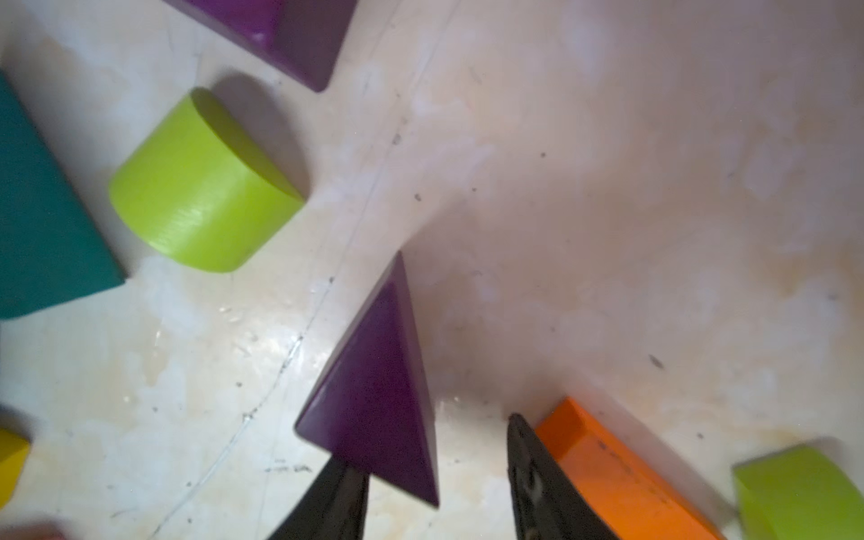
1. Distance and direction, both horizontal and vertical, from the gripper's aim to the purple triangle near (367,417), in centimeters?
left 1.5, up 3.1
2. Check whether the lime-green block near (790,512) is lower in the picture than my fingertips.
yes
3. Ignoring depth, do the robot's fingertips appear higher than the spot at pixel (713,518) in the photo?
yes
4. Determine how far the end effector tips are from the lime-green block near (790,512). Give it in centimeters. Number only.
11.9
